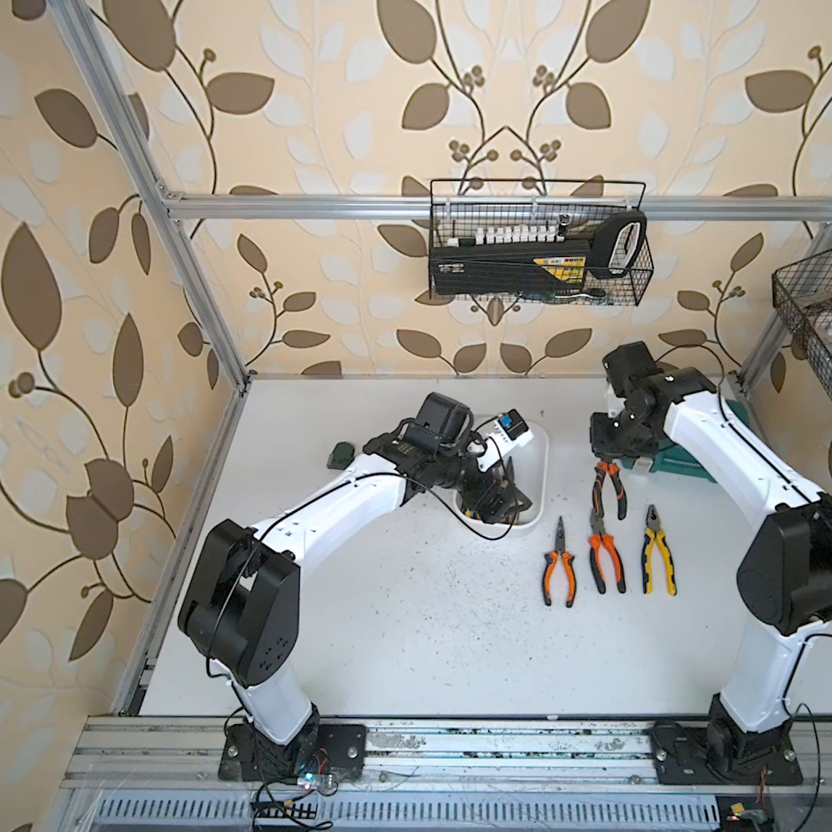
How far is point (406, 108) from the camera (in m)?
0.831
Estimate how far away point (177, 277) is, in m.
1.029
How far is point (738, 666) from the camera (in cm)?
62.5
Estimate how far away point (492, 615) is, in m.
0.886
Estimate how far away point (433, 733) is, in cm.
78.3
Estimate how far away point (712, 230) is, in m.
0.984
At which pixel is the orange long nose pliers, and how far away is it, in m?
(552, 557), 0.937 m
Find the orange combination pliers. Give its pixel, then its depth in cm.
(599, 537), 96.2 cm
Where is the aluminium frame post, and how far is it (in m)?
(79, 24), 0.726 m
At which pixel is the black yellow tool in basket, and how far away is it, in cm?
(574, 255), 82.5 cm
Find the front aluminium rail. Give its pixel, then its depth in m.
(123, 757), 0.764 m
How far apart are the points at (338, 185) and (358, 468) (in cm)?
58.4
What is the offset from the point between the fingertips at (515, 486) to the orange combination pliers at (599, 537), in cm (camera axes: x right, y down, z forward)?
16.4, 10.5, 12.2
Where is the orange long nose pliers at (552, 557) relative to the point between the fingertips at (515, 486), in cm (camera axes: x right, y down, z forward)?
7.5, 13.5, 9.8
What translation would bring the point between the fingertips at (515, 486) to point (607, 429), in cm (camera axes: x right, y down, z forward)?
14.0, -9.0, -1.8
